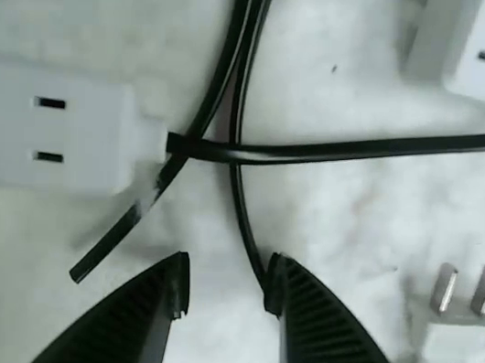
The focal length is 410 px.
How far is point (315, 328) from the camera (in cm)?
9.8
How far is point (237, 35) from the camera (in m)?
0.103
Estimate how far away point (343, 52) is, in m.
0.108
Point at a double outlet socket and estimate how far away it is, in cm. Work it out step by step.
Pixel: (18, 123)
Edges: (32, 186), (45, 68)
Size in pixels = sqrt((45 - 32)^2 + (186 - 68)^2) = 119 px
True size: about 2.7 cm
Distance = focal length * true size / size in pixels = 410 * 2.7 / 119 = 9.3 cm
